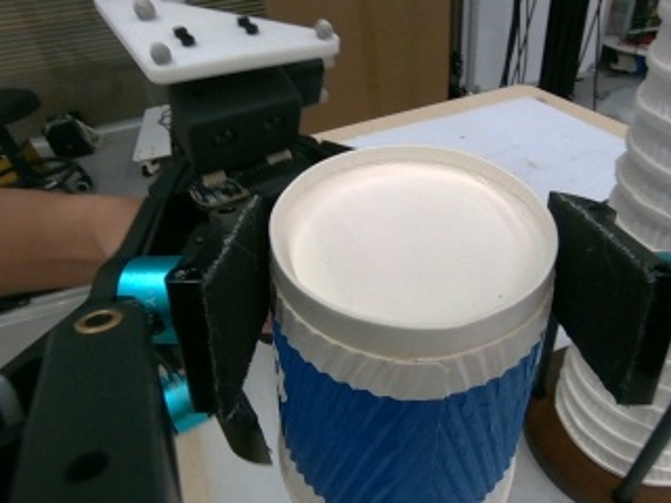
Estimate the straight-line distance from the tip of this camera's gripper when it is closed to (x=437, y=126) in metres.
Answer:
0.523

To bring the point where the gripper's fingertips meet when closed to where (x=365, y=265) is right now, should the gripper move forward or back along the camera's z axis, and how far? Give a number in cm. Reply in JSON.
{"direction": "back", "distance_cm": 3.0}

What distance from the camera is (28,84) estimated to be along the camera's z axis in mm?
2185

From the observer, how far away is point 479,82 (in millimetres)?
2031

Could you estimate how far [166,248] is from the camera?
0.165 meters

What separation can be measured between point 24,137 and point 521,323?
107.63 inches

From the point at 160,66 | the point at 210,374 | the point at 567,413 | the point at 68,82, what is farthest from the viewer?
the point at 68,82

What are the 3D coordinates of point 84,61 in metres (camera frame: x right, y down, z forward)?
(-1.188, -0.905, 2.257)

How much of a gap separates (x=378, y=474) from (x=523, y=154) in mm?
492

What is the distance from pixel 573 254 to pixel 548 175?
421 mm

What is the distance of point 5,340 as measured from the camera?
129.2 centimetres

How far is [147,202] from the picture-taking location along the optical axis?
17.0 cm

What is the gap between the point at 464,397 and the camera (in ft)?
0.245

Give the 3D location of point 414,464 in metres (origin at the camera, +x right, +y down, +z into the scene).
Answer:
(0.014, 0.039, 0.081)

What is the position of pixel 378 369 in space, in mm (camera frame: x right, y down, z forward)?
(7, 19, 72)

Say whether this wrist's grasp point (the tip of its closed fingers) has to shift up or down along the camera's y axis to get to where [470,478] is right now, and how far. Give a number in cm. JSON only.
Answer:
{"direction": "down", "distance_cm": 3.9}

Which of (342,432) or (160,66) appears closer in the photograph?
(342,432)

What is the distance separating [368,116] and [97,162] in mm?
1290

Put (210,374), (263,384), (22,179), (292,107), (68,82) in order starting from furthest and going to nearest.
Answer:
(68,82)
(22,179)
(263,384)
(292,107)
(210,374)

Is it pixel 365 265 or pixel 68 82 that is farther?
pixel 68 82

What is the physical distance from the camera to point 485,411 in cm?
7.9

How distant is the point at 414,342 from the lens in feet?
0.224

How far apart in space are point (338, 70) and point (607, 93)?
4.688ft

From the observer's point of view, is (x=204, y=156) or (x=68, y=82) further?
(x=68, y=82)

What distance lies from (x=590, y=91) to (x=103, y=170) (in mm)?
2427

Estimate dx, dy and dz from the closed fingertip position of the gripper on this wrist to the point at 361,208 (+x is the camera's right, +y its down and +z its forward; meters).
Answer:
(-0.012, -0.015, -0.019)

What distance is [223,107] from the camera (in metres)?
0.150
